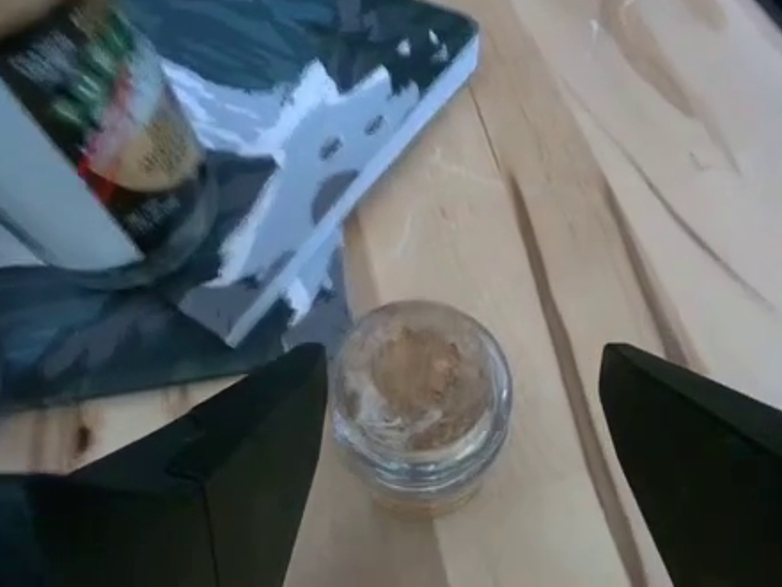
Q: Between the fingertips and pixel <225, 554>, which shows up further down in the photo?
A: Pixel <225, 554>.
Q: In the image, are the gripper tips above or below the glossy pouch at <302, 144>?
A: Below.
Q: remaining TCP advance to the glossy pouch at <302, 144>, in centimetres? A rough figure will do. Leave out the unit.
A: 11
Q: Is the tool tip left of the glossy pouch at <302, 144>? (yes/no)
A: No.
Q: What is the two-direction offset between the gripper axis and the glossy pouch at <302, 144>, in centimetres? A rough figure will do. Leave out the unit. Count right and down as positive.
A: -4, -3
